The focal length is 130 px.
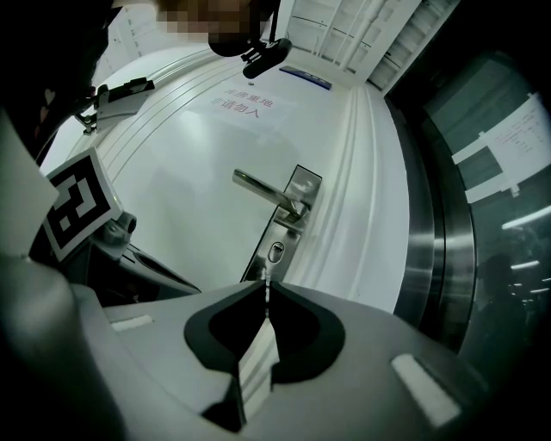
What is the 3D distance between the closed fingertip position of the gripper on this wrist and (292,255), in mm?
137

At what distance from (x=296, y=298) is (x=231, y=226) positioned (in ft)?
0.640

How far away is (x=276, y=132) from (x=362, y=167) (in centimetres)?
24.6

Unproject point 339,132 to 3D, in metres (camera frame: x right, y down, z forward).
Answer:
(0.225, -0.294, 0.372)

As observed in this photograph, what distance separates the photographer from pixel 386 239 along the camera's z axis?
251mm

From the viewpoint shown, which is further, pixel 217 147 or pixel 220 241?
pixel 217 147

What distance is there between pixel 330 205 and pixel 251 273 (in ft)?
0.669

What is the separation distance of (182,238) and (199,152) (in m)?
0.200

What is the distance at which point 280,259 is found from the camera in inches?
9.10

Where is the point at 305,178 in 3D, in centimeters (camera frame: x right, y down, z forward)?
(7.2, -9.1, 29.0)

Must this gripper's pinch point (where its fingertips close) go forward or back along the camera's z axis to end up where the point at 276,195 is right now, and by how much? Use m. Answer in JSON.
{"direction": "forward", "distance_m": 0.094}

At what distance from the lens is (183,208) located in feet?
0.763

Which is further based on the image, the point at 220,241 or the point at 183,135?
the point at 183,135

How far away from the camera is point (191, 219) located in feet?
0.758

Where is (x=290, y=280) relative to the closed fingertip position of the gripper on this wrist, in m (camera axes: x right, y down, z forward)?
(0.037, 0.062, 0.117)

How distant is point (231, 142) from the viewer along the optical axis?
0.940 feet

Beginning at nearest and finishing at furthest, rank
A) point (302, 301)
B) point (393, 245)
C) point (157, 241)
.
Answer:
point (302, 301) < point (157, 241) < point (393, 245)

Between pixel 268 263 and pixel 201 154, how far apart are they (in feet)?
0.939

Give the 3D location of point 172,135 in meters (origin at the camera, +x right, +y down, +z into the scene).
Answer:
(-0.278, -0.225, 0.266)

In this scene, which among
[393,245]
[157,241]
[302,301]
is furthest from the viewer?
[393,245]

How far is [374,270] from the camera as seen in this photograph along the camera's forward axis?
0.732 ft

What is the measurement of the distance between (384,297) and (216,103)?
71.3 centimetres

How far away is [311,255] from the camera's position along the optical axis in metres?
0.226

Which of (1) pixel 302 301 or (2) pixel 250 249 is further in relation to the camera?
(2) pixel 250 249

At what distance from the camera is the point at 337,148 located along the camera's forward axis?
13.36 inches

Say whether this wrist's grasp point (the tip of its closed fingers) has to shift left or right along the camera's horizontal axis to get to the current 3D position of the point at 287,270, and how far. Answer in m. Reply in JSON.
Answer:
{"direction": "right", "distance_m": 0.032}

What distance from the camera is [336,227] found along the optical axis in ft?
0.783
